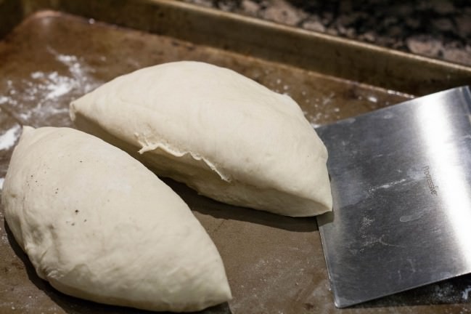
Before the grasp: does the raw dough portion at x=214, y=135 fit within a 0.042 meters grip aperture? -> no
Sanity check: how long is the raw dough portion at x=214, y=135 really? Use m. -> The true length of the raw dough portion at x=214, y=135, not its pixel size, is 0.170 meters.
